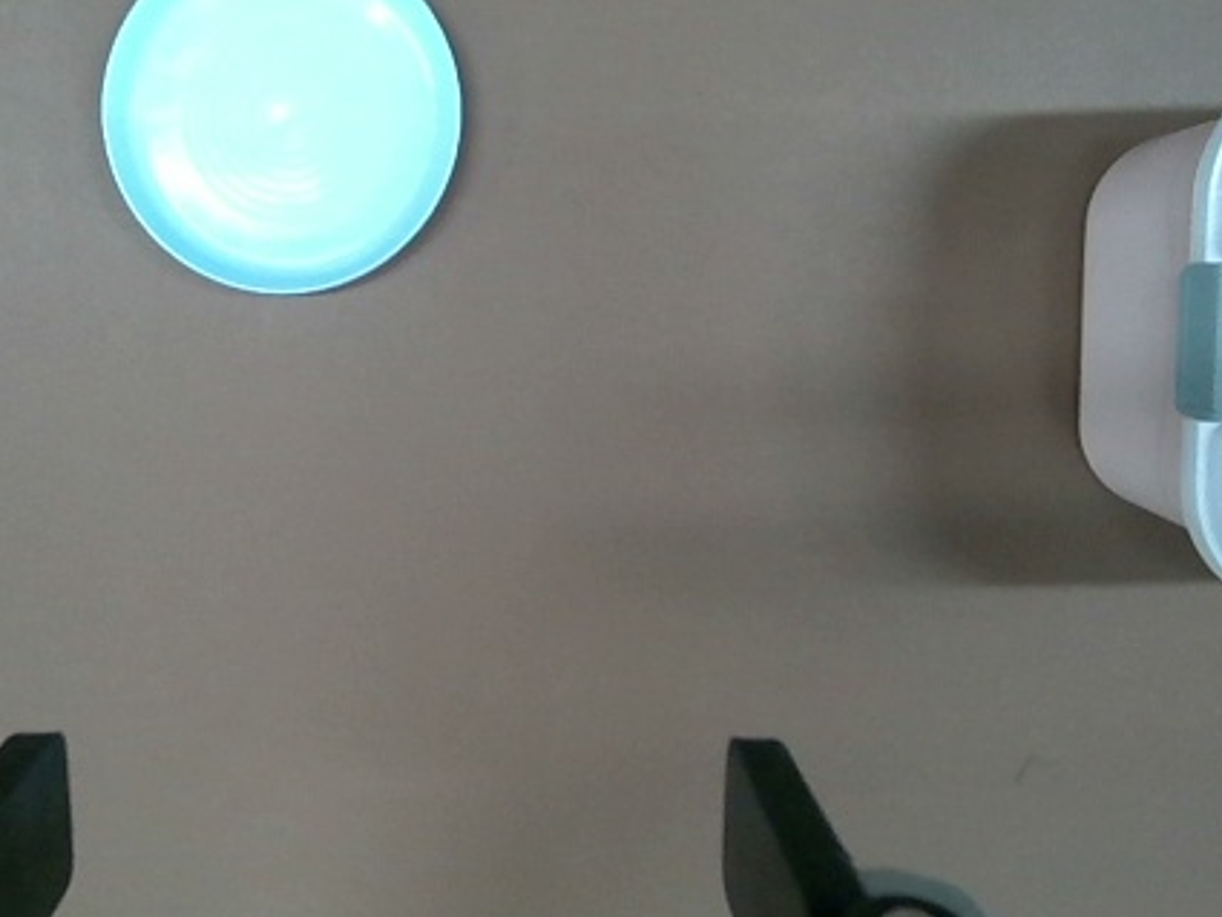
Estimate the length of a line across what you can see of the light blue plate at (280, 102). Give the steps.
Physical span ≈ 18.5 cm
Opposite edges: (102, 110), (458, 110)
Span in the image = 458 − 102 = 356 px
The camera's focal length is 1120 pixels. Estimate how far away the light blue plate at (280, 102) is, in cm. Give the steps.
Distance = focal length × physical span / span in the image = 1120 × 18.5 / 356 = 58.2 cm
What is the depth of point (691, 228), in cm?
59.7
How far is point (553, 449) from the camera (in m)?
0.61
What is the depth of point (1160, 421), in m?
0.50
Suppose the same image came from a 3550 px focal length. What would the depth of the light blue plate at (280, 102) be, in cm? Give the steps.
Distance = focal length × physical span / span in the image = 3550 × 18.5 / 356 = 184.5 cm
